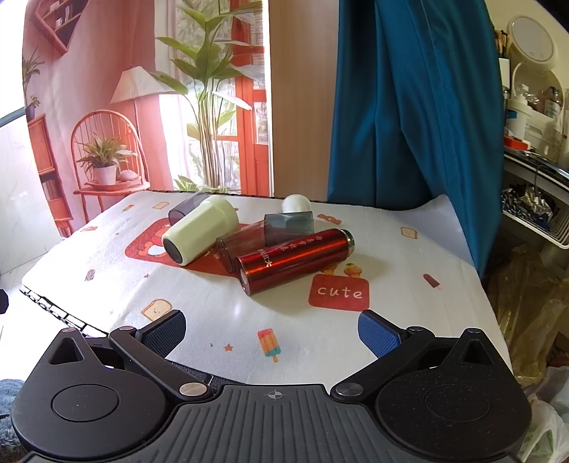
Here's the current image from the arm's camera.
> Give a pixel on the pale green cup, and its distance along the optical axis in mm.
[199, 230], 448 mm
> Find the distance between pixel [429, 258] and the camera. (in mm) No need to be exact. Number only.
454
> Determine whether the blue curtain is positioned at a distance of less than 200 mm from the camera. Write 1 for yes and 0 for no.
0
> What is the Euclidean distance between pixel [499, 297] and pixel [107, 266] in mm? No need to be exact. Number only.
1004
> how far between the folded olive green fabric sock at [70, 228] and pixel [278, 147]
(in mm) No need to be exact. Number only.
No folded olive green fabric sock in view
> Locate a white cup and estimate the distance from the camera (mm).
[296, 204], 537 mm
